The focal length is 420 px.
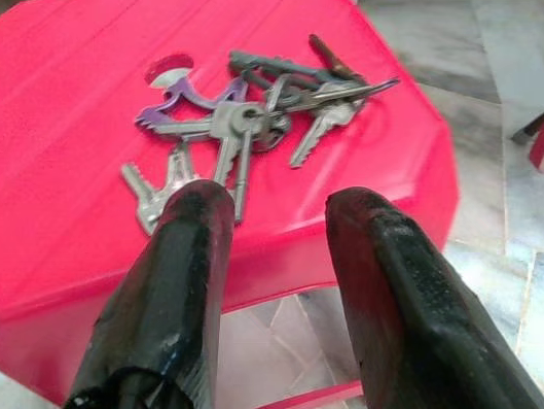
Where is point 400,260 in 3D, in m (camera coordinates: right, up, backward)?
(0.020, -0.009, -0.064)

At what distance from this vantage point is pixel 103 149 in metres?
0.22

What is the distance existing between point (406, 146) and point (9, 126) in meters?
0.23

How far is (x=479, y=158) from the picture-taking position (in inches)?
29.70

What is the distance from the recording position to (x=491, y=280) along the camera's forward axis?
2.037 feet

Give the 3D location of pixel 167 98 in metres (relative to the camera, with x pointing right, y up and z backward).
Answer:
(-0.061, 0.061, -0.235)

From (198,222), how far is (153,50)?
229mm

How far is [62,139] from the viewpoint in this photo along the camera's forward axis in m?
0.23

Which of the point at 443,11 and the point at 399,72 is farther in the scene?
the point at 443,11

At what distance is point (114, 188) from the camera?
0.20m

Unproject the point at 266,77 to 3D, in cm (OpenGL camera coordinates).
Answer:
(-0.3, 7.0, -22.6)

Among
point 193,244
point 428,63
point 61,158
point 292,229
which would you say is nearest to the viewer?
point 193,244

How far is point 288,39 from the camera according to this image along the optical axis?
0.848 ft

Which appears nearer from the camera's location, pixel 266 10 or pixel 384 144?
pixel 384 144

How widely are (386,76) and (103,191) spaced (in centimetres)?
16.3

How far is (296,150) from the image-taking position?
196 millimetres

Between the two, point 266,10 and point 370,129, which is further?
point 266,10

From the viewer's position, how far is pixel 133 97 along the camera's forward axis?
0.792 feet

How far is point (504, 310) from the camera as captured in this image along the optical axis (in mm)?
595

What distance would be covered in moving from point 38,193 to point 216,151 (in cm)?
9.5

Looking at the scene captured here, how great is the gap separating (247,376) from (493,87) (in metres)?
0.74

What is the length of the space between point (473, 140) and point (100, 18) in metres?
0.70

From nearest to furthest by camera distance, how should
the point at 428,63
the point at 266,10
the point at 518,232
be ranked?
1. the point at 266,10
2. the point at 518,232
3. the point at 428,63
